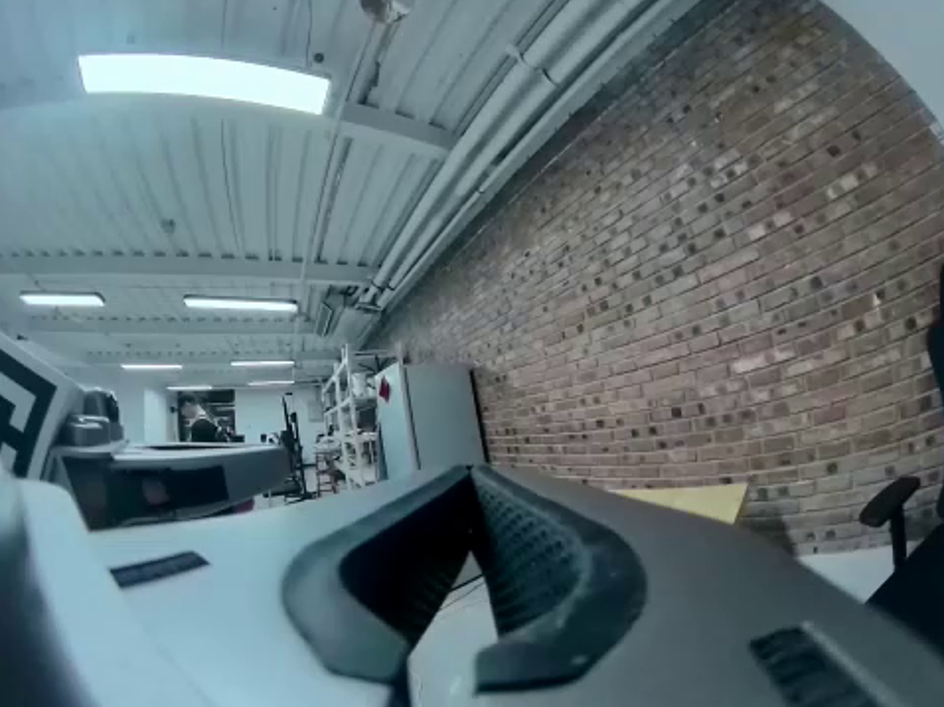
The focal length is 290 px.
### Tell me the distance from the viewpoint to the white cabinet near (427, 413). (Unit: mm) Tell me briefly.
The depth is 1862 mm.

